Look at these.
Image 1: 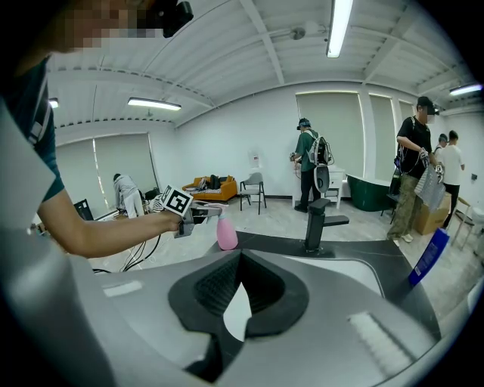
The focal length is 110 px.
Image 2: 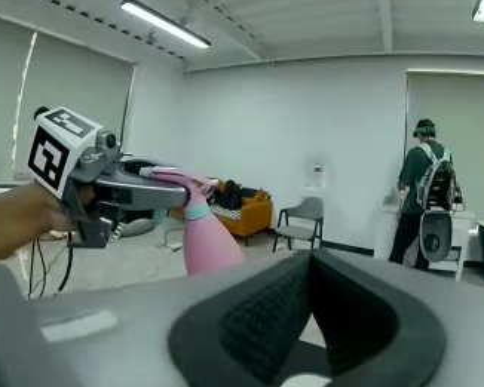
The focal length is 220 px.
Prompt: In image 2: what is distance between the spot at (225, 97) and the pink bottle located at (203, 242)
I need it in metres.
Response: Roughly 3.88 meters in a straight line.

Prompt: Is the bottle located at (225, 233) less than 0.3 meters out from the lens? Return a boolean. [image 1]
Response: False

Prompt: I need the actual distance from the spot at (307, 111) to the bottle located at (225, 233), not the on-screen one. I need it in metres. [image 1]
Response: Estimated: 3.04 meters.

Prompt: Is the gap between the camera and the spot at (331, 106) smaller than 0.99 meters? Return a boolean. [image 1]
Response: False

